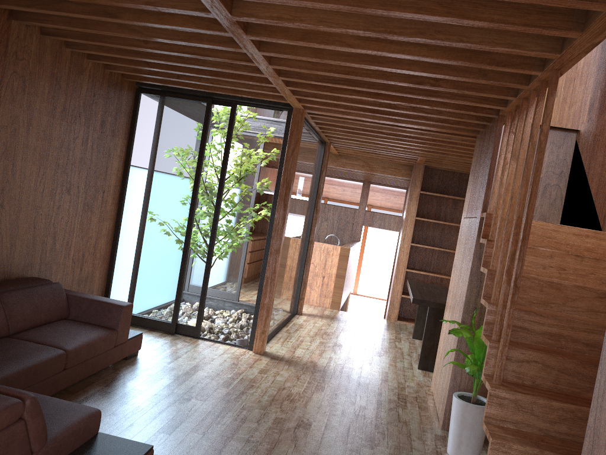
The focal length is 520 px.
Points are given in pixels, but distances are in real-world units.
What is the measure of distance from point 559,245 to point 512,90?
1.07 m

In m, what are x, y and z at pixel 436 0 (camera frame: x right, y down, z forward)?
(0.52, -0.96, 2.18)

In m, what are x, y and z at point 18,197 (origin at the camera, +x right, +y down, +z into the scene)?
(-2.08, -0.23, 3.73)

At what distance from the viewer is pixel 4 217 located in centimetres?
362

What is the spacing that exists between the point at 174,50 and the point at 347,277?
5.17 meters

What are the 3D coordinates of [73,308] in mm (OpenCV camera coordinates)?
(-1785, 588, 3937)

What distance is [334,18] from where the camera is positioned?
2524 millimetres

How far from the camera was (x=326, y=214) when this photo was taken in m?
10.2

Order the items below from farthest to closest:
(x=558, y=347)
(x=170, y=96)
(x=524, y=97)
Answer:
(x=170, y=96) > (x=524, y=97) > (x=558, y=347)

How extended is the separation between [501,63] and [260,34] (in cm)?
128

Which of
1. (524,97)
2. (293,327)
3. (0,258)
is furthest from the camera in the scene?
(293,327)

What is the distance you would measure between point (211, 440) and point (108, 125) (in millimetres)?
2976

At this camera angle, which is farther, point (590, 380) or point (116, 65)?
point (116, 65)

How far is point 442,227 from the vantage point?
784cm

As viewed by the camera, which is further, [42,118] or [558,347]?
[42,118]

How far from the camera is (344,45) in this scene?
279cm

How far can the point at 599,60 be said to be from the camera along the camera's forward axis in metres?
4.32

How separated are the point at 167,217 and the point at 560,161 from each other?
11.9 ft

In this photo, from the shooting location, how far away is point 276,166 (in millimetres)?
10252

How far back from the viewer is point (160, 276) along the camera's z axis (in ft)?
16.6

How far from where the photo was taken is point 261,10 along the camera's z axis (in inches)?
101

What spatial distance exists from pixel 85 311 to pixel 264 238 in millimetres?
5652
